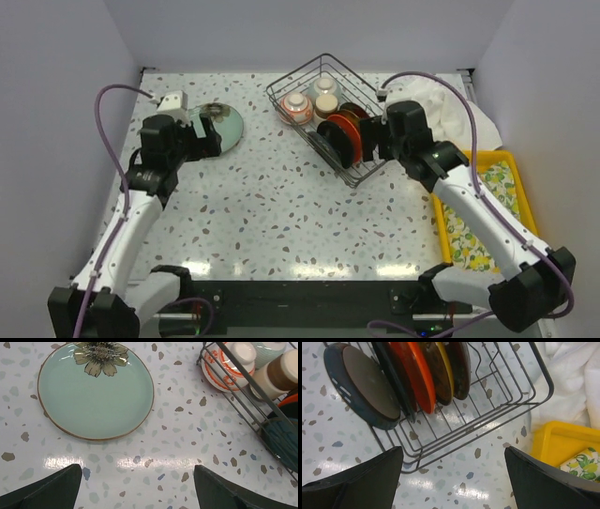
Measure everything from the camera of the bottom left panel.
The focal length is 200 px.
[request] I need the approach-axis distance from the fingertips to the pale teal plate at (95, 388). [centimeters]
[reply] I'd say 22.6cm.
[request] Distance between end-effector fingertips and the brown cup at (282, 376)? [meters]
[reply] 0.349m from the fingertips.
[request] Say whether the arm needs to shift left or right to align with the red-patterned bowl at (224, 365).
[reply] Should be right.
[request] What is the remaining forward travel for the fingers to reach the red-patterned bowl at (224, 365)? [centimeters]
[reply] Approx. 25.9cm.
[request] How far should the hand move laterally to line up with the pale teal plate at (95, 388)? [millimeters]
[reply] Approximately 86mm to the left.
